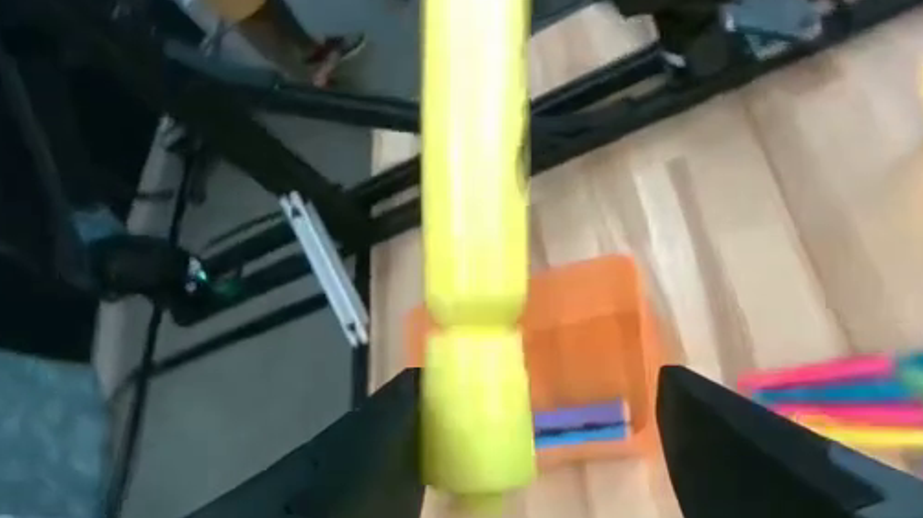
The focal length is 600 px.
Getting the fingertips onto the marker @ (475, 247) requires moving 1 cm to the left, 3 cm up and 0 cm back.
